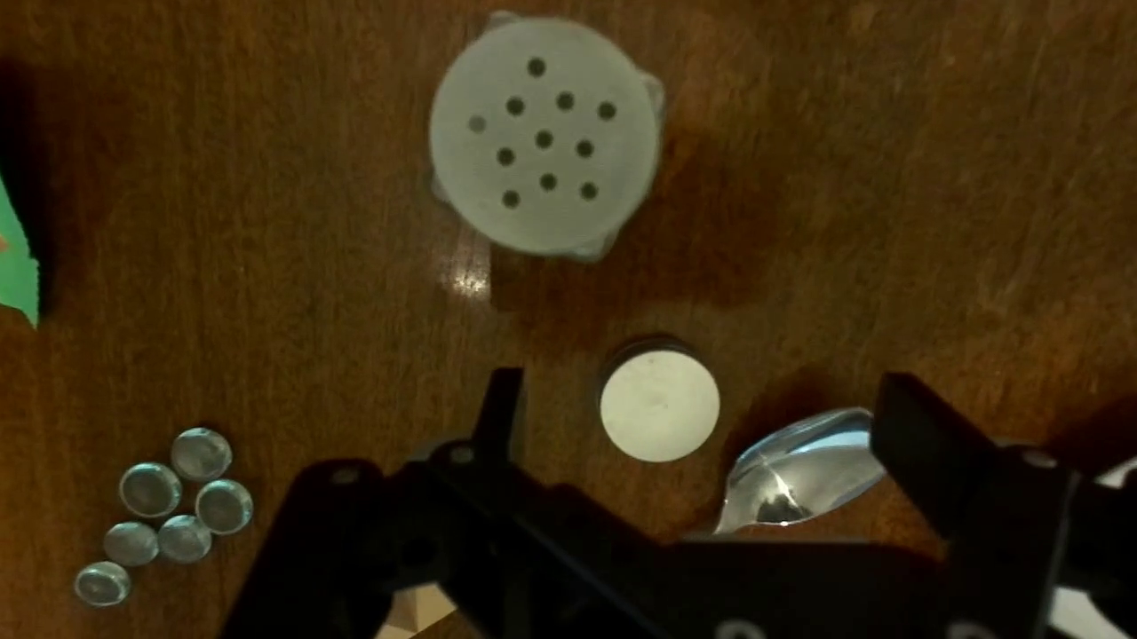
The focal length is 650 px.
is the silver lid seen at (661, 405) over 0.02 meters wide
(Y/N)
Y.

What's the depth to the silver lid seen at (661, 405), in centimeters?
The silver lid seen at (661, 405) has a depth from the camera of 22.5 centimeters.

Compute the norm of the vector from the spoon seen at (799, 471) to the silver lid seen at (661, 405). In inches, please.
From the spoon seen at (799, 471) to the silver lid seen at (661, 405) it is 2.1 inches.

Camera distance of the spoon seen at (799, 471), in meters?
The estimated depth of the spoon seen at (799, 471) from the camera is 0.226 meters.

